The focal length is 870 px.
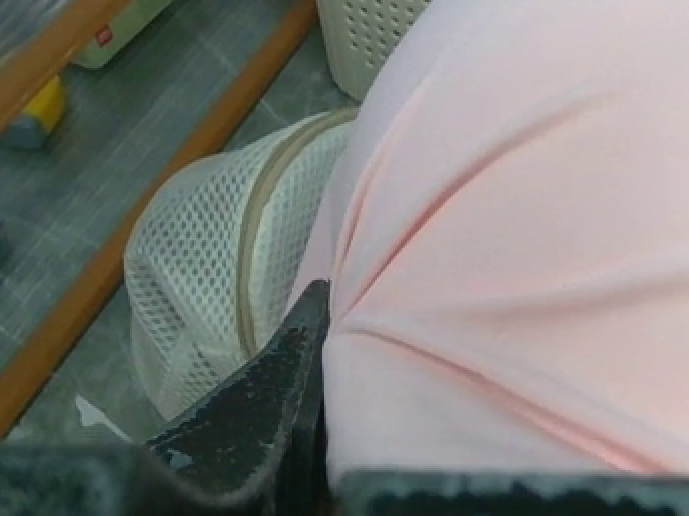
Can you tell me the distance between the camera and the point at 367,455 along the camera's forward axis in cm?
8.1

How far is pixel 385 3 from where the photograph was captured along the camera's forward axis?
0.476 meters

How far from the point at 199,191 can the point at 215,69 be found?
0.834 feet

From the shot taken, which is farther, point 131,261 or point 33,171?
point 33,171

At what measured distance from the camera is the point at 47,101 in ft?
1.824

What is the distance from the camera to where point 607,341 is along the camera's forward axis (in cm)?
8.9

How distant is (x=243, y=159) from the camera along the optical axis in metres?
0.375

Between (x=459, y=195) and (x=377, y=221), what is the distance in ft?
0.040

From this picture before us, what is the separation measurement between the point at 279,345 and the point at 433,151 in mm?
32

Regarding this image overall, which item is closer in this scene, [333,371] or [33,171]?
[333,371]

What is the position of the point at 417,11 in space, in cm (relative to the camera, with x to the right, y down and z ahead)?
(4.1, -13.7, 46.9)

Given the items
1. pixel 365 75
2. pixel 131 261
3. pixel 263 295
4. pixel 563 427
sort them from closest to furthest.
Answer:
pixel 563 427 < pixel 263 295 < pixel 131 261 < pixel 365 75

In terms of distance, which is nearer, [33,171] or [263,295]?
[263,295]

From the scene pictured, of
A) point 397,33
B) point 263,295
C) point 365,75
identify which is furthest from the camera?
point 365,75

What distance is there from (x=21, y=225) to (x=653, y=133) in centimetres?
50.4

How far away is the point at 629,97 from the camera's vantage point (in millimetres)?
96

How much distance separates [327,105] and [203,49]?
112 millimetres

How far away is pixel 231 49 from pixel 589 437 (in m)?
0.566

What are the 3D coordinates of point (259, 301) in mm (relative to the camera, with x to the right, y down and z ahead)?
(-32, 16, 338)

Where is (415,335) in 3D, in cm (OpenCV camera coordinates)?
(0.8, 0.9, 10.0)

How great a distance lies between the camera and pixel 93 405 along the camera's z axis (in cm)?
46.4

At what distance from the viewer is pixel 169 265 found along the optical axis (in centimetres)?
37.5

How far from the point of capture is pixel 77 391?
0.470m
